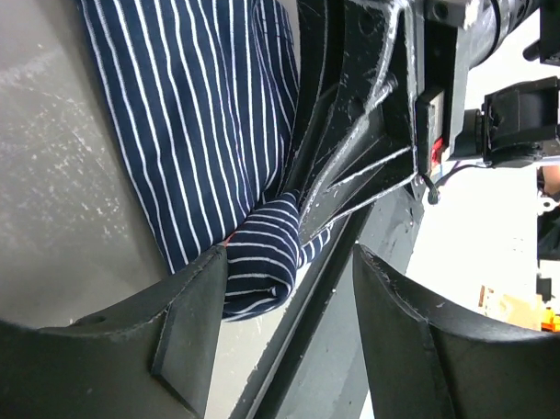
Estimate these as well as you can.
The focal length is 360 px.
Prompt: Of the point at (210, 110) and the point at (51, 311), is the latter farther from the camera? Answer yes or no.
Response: No

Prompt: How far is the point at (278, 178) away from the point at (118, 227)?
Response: 7.9 cm

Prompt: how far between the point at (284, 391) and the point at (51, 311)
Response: 16.4 cm

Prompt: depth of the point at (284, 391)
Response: 23.8 cm

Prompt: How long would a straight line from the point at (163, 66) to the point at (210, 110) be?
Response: 2.5 cm

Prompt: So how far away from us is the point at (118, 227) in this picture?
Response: 14.4 cm

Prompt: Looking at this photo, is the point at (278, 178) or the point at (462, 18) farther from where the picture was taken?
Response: The point at (278, 178)

